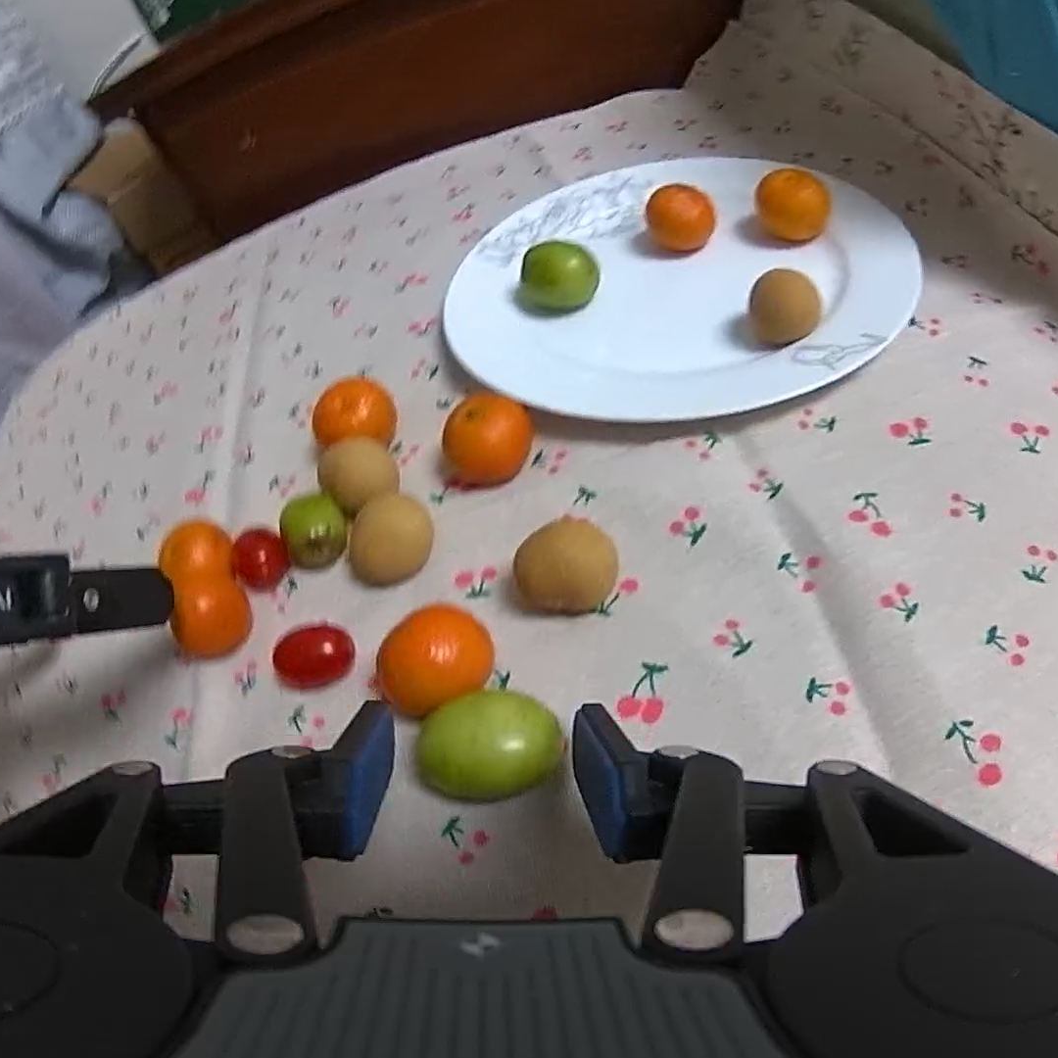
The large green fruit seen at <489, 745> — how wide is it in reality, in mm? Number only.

38

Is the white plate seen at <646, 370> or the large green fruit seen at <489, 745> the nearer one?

large green fruit

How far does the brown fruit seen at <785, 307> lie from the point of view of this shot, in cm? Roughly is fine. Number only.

23

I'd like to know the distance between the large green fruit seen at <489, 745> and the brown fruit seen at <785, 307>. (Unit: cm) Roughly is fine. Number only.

18

